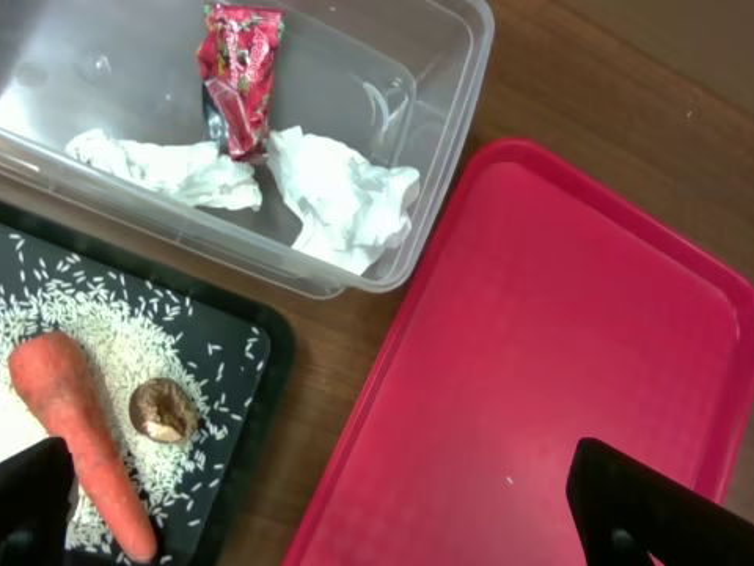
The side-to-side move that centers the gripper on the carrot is 150 mm left.
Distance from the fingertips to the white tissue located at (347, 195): 234 mm.
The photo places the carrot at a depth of 277 mm.
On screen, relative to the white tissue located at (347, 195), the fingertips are lower.
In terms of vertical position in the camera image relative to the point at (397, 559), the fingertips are further up.
